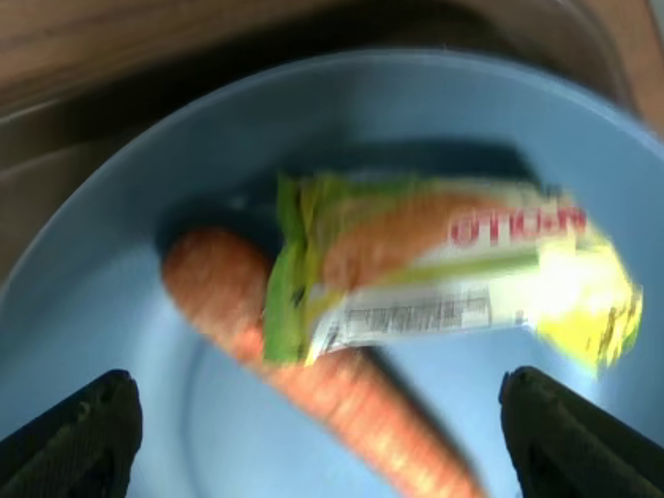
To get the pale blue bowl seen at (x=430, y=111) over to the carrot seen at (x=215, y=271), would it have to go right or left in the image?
left
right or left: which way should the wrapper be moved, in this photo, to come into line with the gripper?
left
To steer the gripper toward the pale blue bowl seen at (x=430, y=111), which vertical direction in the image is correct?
up
